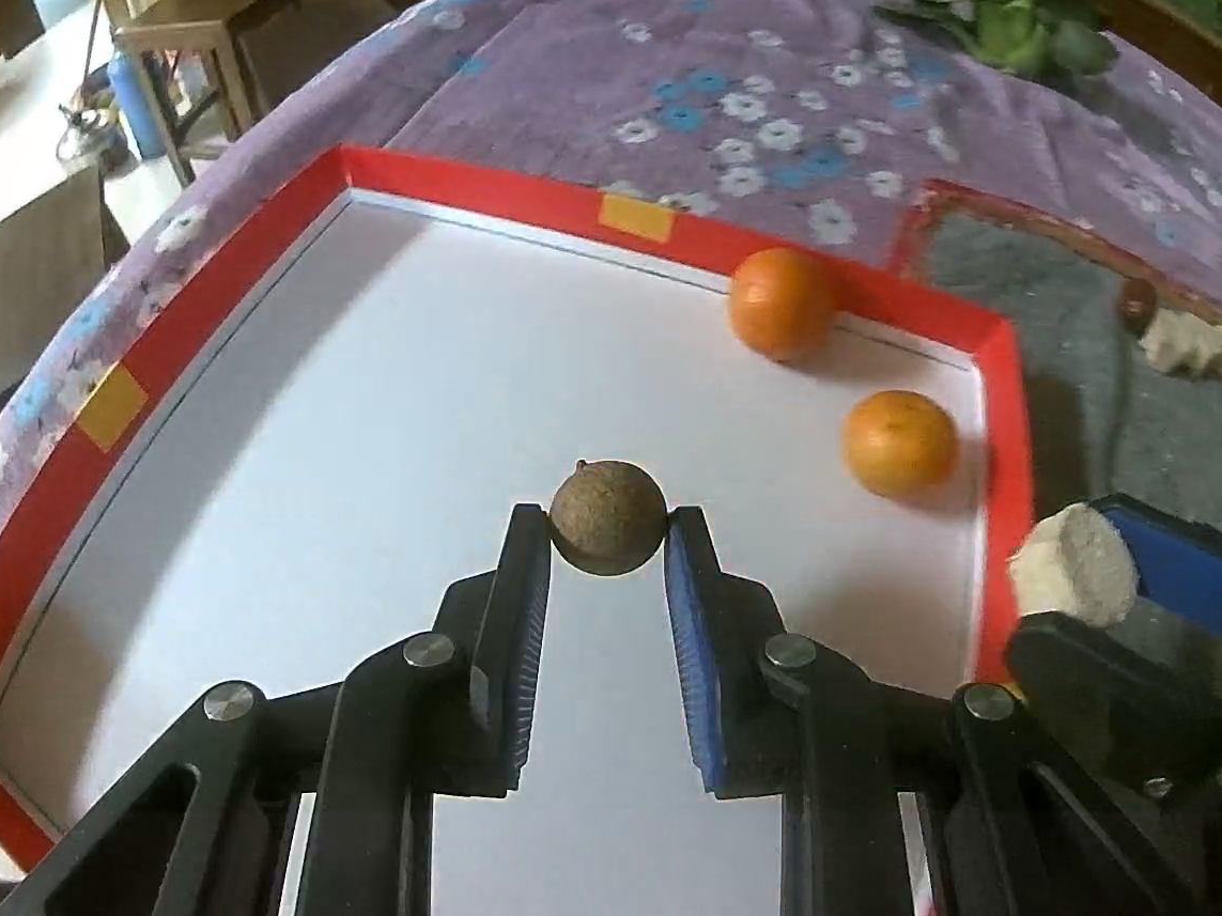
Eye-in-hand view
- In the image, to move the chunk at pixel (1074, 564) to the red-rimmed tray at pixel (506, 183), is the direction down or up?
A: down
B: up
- B
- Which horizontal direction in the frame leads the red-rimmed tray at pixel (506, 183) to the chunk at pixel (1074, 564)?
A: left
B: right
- B
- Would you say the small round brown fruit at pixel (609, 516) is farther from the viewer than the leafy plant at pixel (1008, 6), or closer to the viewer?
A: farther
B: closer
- B
